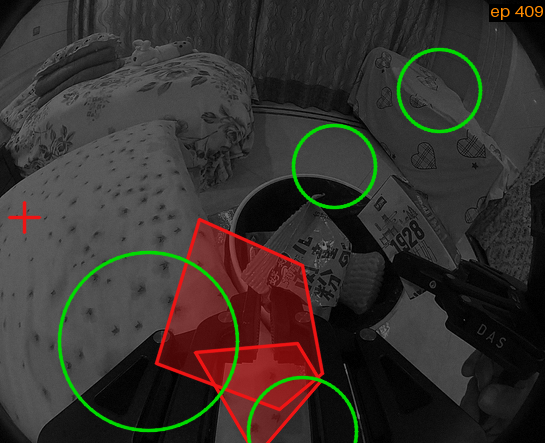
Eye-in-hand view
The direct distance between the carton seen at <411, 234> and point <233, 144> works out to 774mm.
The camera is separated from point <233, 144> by 790mm.
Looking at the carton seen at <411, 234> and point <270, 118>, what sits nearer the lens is the carton seen at <411, 234>.
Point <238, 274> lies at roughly 171mm from the camera.
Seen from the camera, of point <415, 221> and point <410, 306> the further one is point <410, 306>.
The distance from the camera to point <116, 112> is 584mm.
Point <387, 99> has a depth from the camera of 1185mm.
